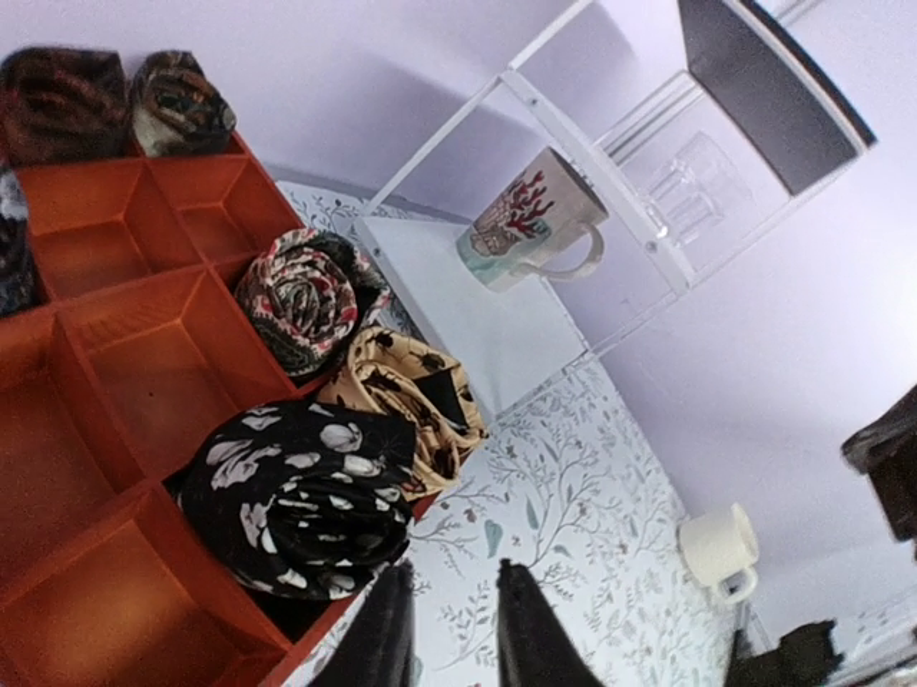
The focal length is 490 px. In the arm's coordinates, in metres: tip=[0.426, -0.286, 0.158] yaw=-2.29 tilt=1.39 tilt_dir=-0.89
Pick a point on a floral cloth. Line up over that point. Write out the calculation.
Floral cloth: pixel (275, 468)
Spot straight below the gripper: (218, 650)
Offset right in the picture: about -0.025 m, after correcting for the viewing angle (in raw pixels, the point is right of the landing spot)
Offset up in the picture: about 0.045 m
Picture right, in the arm's axes = (cos(yaw), sin(yaw)) = (cos(-2.29), sin(-2.29)) = (-0.659, -0.752)
Picture up, in the arm's axes = (-sin(yaw), cos(yaw)) = (0.752, -0.659)
Move = offset right * picture right + offset up * picture up = -0.025 * (-0.659, -0.752) + 0.045 * (0.752, -0.659) = (0.050, -0.011) m
Target = tip + move = (0.426, -0.286) + (0.050, -0.011) = (0.476, -0.297) m
Distance to move = sqrt(0.050^2 + (-0.011)^2) = 0.051 m
Already lined up (within 0.02 m)? 0.051 >= 0.02, so no
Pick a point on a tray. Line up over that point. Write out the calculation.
Tray: pixel (138, 354)
Spot straight below the gripper: (218, 650)
Offset right in the picture: about -0.089 m
Offset up in the picture: about 0.121 m
Picture right, in the arm's axes = (cos(yaw), sin(yaw)) = (cos(-2.29), sin(-2.29)) = (-0.659, -0.752)
Picture up, in the arm's axes = (-sin(yaw), cos(yaw)) = (0.752, -0.659)
Move = offset right * picture right + offset up * picture up = -0.089 * (-0.659, -0.752) + 0.121 * (0.752, -0.659) = (0.150, -0.013) m
Target = tip + move = (0.426, -0.286) + (0.150, -0.013) = (0.576, -0.299) m
Distance to move = sqrt(0.150^2 + (-0.013)^2) = 0.151 m
Already lined up (within 0.02 m)? 0.151 >= 0.02, so no
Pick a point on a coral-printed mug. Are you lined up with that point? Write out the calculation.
Coral-printed mug: pixel (549, 208)
Spot straight below the gripper: (218, 650)
Offset right in the picture: about 0.121 m
Offset up in the picture: about 0.368 m
Picture right, in the arm's axes = (cos(yaw), sin(yaw)) = (cos(-2.29), sin(-2.29)) = (-0.659, -0.752)
Picture up, in the arm's axes = (-sin(yaw), cos(yaw)) = (0.752, -0.659)
Move = offset right * picture right + offset up * picture up = 0.121 * (-0.659, -0.752) + 0.368 * (0.752, -0.659) = (0.197, -0.334) m
Target = tip + move = (0.426, -0.286) + (0.197, -0.334) = (0.623, -0.620) m
Distance to move = sqrt(0.197^2 + (-0.334)^2) = 0.388 m
Lined up (within 0.02 m)? 0.388 >= 0.02, so no
